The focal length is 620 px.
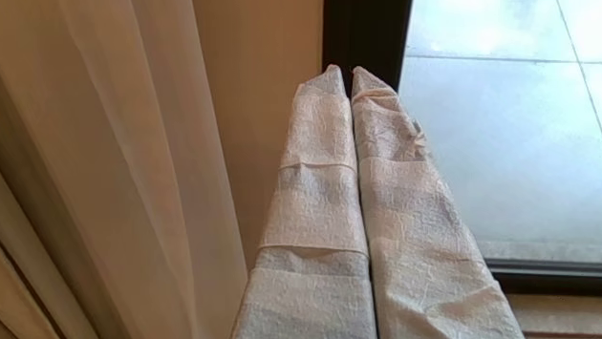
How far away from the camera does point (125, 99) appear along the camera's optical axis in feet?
1.896

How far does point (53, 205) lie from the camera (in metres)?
0.740

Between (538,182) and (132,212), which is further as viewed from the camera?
(538,182)

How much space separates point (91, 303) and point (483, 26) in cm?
125.5

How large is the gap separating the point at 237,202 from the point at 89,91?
1.215ft

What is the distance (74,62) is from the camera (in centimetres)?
53.3

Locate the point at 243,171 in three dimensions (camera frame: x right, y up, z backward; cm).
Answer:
(-7.4, -0.5, -84.2)

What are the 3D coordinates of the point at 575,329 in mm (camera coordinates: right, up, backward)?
(539, -315, -1239)

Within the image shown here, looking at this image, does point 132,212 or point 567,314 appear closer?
point 132,212

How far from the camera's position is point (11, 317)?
2.631 feet

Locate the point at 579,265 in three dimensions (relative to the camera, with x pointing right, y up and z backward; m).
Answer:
(0.565, -0.197, -1.274)

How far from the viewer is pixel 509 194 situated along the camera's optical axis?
1.371 meters

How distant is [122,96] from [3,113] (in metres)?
0.139

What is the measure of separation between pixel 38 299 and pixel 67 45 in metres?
0.406

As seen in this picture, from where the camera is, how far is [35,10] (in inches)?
19.18

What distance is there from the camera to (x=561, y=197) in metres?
1.378

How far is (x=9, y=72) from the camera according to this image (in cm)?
52.7

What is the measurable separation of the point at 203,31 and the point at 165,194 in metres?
0.180

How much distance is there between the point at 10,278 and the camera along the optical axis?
732 mm

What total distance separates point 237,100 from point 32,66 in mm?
258
